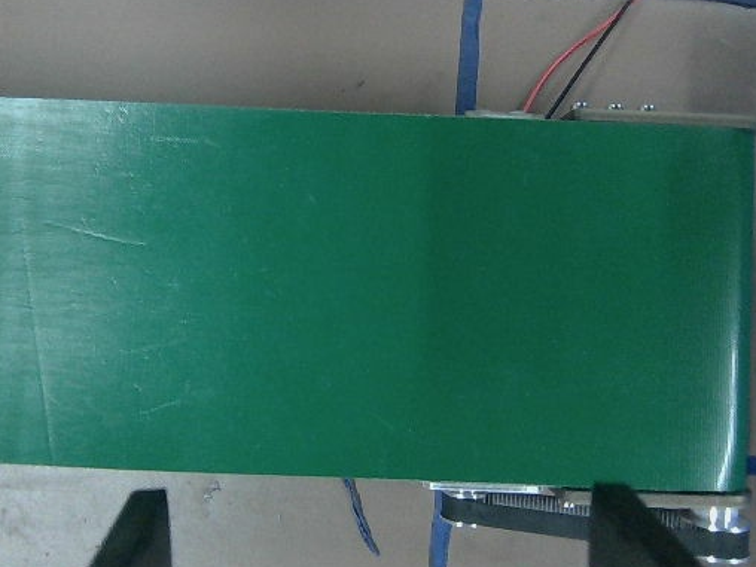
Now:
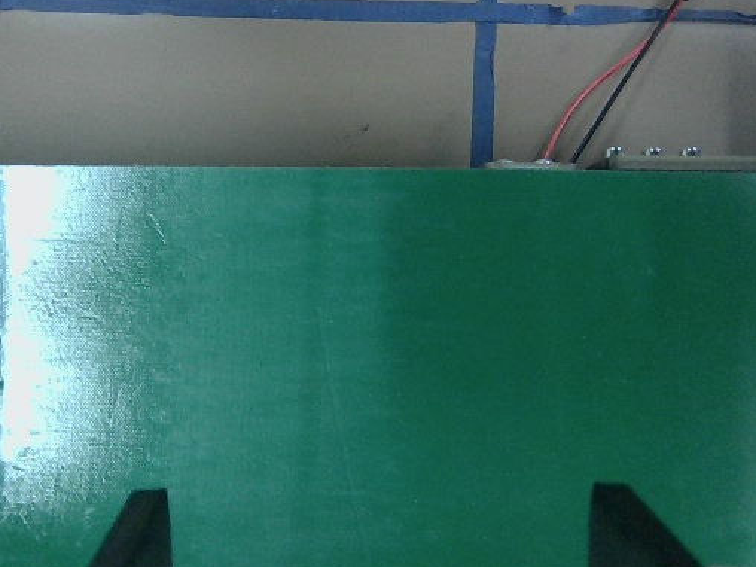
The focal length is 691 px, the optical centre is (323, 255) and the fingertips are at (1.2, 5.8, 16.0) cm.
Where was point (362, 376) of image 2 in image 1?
[361, 296]
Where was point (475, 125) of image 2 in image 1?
[460, 84]
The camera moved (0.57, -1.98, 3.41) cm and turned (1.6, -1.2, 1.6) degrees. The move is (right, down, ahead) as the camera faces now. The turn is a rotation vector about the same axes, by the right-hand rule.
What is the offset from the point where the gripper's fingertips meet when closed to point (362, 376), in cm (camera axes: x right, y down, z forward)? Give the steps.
Match in image 1: (361, 296)
Lens distortion: small
Corrected for the turn = (361, 296) rotated by (-1.6, 1.2, -1.6) degrees = (377, 314)
Disparity in y = 314 - 376 = -62 px
Pixels from centre = 314 - 255 = 59 px
Depth = (focal length × move down - pixels from centre × move ahead) / disparity = (691 × (-1.98) - 59 × 3.41) / (-62) = (-1368.18 - 201.19) / (-62) = -1569.37 / (-62) = 25.3 cm
Right of the camera = (x - centre x) × depth / focal length = (362 - 323) × 25.3 / 691 = 1.4 cm
Down from the camera = (y - centre y) × depth / focal length = (376 - 255) × 25.3 / 691 = 4.4 cm
From the fingertips = (right, down, depth) - fingertips = (1.4, 4.4, 25.3) - (1.2, 5.8, 16.0) = (0.2, -1.4, 9.3) cm
If I closed now, would that point be between the fingertips? no
